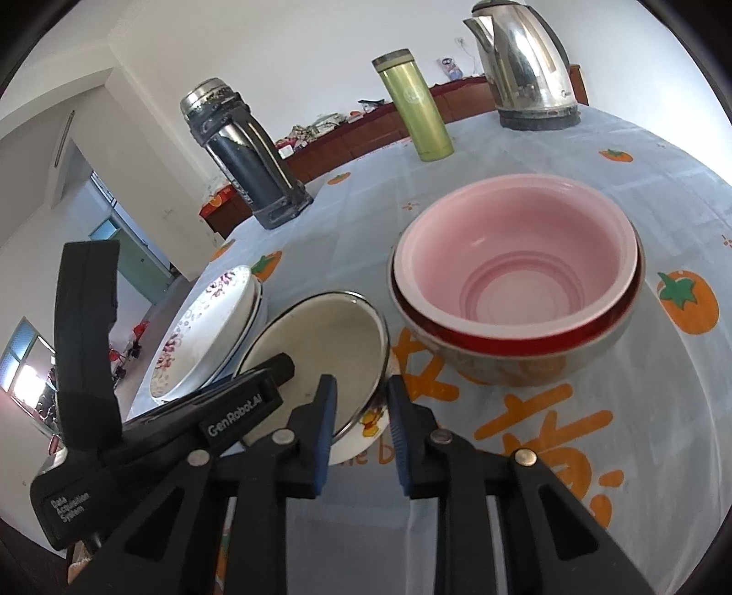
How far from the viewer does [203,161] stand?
2.358 m

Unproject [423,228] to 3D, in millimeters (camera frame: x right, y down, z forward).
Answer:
(36, -46, 146)

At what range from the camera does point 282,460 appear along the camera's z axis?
69 millimetres

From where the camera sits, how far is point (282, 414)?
0.530 feet

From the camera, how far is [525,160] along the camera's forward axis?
26.1 centimetres

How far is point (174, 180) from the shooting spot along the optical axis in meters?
2.486

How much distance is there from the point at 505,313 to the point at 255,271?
36.1cm

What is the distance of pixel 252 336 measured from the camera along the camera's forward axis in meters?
0.233

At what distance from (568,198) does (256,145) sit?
0.460m

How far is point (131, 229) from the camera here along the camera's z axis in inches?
175.69

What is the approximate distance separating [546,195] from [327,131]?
232.6cm

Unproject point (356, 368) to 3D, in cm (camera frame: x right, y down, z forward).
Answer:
(-0.1, 3.0, 15.2)

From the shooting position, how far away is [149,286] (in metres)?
4.879

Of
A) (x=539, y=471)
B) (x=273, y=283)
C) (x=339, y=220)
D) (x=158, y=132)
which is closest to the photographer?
(x=539, y=471)

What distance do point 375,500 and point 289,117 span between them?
8.989 ft

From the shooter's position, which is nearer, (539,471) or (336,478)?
(539,471)

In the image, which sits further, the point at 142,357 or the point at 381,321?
the point at 142,357

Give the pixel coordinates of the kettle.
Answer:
(525, 63)
